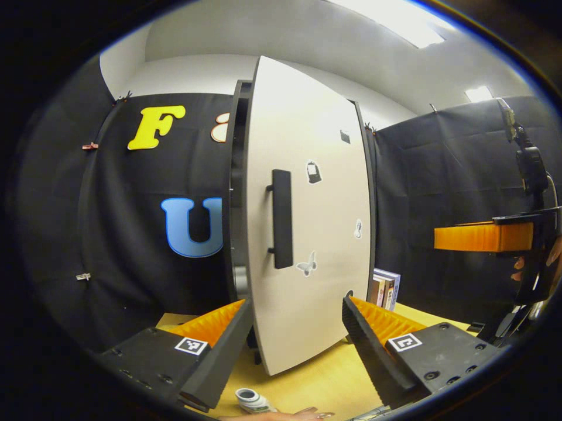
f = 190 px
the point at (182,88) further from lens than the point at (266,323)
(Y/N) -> Y
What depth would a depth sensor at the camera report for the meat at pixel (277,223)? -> Meat not found
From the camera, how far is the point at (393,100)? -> 1.472 m
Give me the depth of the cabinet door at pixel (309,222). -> 0.317 m
